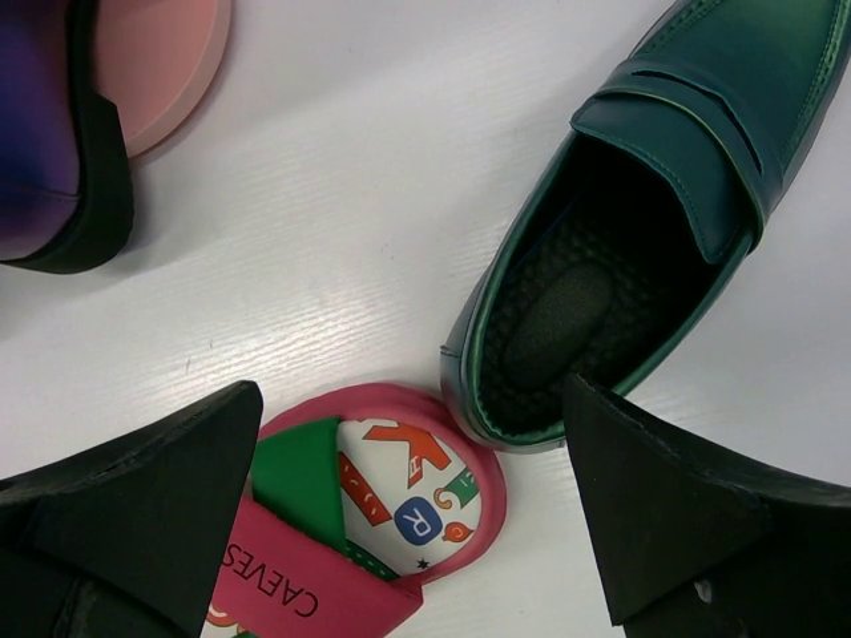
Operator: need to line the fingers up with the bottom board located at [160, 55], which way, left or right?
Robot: Left, judging by the image.
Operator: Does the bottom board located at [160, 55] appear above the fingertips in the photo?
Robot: Yes.
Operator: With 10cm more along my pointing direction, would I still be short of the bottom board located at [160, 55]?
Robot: Yes.
